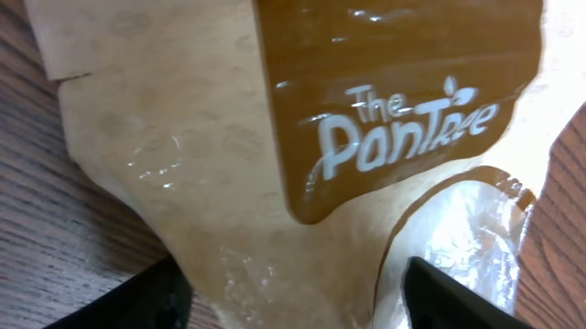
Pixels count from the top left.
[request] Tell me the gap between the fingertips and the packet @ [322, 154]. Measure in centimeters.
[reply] I'd put it at 4 cm.
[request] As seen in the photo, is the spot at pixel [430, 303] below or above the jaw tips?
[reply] The spot at pixel [430, 303] appears below the jaw tips in the photo.
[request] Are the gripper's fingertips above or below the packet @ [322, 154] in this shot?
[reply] The gripper's fingertips appear below the packet @ [322, 154] in the shot.
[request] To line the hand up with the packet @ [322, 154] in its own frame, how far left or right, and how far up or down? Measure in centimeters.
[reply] Shift 1 cm right and 4 cm up.
